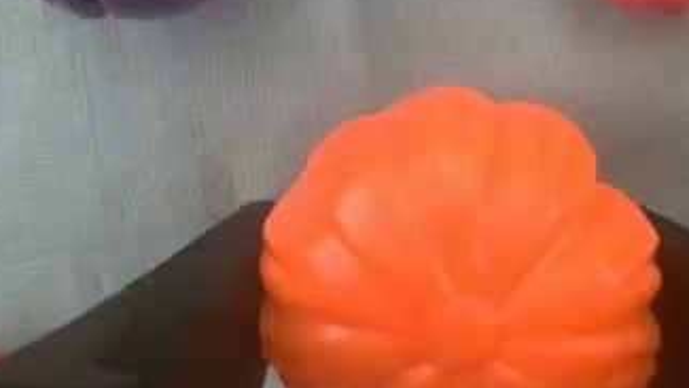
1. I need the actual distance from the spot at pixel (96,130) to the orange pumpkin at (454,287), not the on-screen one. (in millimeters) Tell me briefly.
My estimate is 65 millimetres.
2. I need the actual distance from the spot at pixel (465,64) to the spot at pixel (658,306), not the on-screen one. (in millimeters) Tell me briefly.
My estimate is 43 millimetres.
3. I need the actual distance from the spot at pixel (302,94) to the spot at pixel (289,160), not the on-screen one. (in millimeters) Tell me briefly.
My estimate is 10 millimetres.
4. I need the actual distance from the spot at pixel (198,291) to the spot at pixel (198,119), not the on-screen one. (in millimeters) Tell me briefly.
My estimate is 41 millimetres.
